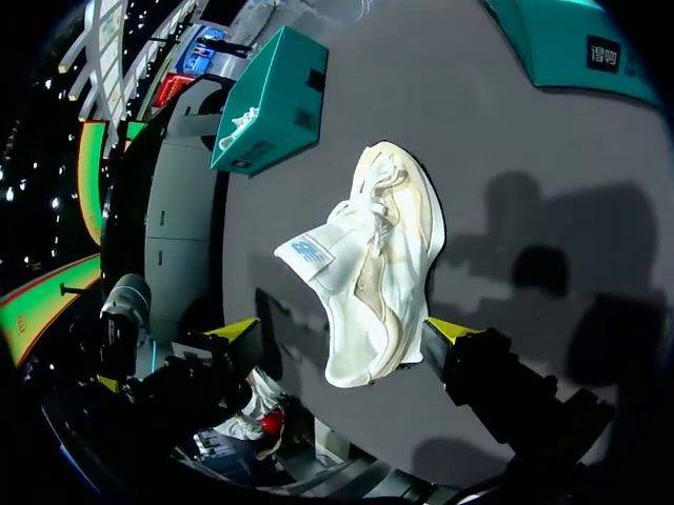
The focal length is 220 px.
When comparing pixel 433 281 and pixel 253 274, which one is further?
pixel 253 274

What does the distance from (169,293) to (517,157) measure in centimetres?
268.6

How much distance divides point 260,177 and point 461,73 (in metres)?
0.57

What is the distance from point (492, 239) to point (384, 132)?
0.22 metres

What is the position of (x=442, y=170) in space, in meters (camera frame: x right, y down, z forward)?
(0.124, -0.087, 0.244)

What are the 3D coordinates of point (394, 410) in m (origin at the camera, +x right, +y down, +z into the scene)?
(0.082, 0.262, 0.266)

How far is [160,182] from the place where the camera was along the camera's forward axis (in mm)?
1723

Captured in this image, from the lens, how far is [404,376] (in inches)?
10.38

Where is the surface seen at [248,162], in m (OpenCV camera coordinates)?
(-0.252, -0.215, 0.539)

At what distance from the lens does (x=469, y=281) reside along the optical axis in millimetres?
218

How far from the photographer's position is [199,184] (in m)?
2.06

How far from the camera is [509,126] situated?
17.7 cm

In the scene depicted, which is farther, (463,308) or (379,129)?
(379,129)

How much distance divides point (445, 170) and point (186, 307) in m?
2.62

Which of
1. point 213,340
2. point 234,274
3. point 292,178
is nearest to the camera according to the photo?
point 213,340

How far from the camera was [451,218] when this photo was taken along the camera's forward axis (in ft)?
0.78

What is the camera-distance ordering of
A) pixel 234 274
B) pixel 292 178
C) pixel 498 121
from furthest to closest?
1. pixel 234 274
2. pixel 292 178
3. pixel 498 121

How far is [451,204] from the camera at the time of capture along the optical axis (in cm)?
23.7

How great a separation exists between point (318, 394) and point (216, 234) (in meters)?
2.33

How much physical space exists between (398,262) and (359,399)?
276mm

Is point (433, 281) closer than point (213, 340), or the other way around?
point (213, 340)

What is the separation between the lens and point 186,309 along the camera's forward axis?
6.374ft

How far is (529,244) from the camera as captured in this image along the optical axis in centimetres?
17.0
